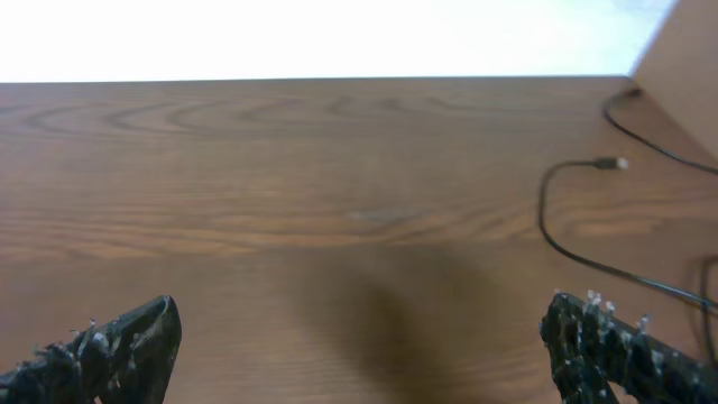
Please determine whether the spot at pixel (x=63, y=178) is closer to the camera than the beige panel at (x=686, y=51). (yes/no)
Yes.
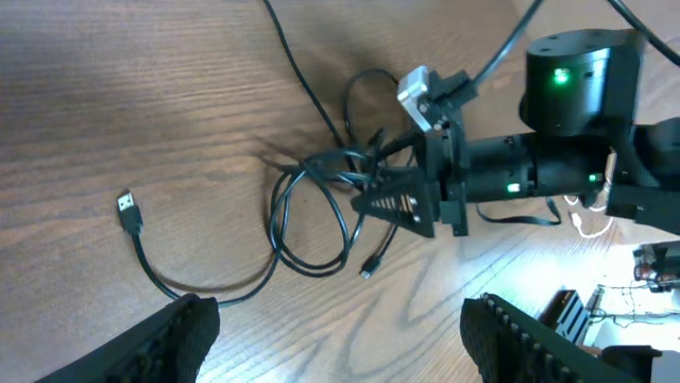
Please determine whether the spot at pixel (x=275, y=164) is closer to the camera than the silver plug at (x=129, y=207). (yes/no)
No.
